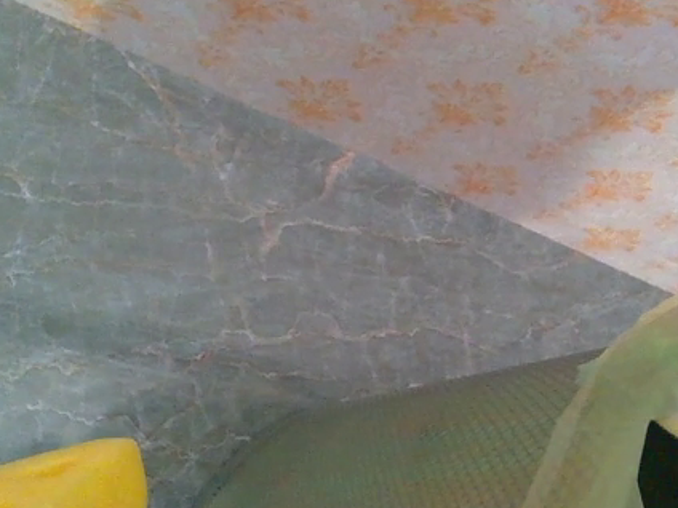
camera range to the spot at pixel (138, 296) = 35.1 centimeters.
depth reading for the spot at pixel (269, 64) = 36.9 centimeters.
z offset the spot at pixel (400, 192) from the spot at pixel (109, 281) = 11.6 centimeters.
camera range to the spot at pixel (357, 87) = 37.6 centimeters.
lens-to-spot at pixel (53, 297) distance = 32.9 centimeters.
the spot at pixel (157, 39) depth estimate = 36.3 centimeters.
